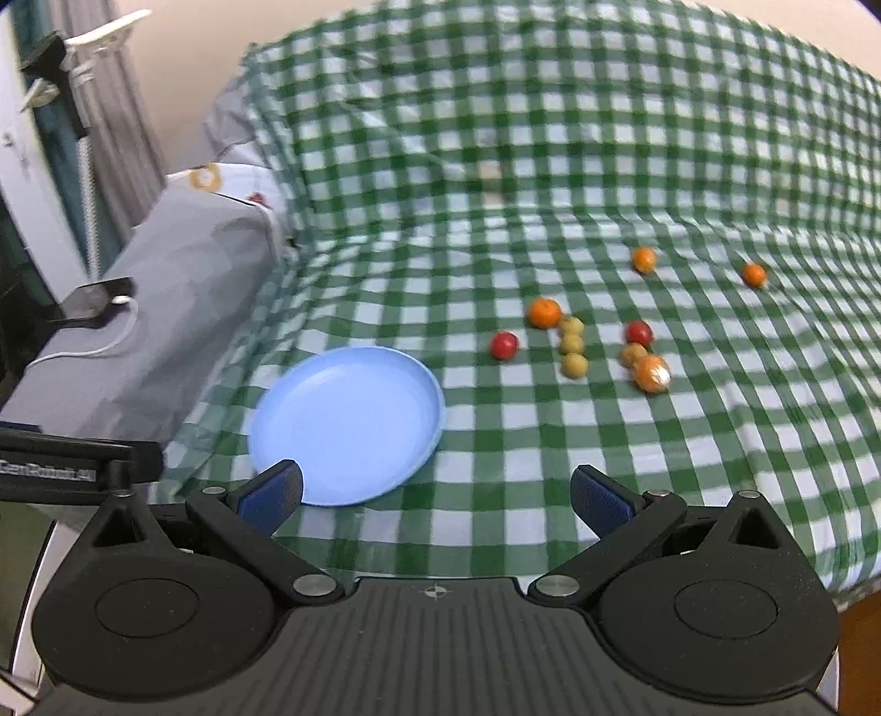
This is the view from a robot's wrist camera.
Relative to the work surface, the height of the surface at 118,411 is 0.11 meters.
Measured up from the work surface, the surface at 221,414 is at 0.03 meters.
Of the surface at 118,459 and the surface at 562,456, the surface at 562,456 is lower.
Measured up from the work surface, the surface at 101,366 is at 0.14 meters.
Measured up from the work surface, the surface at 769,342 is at 0.00 meters.
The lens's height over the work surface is 0.33 meters.
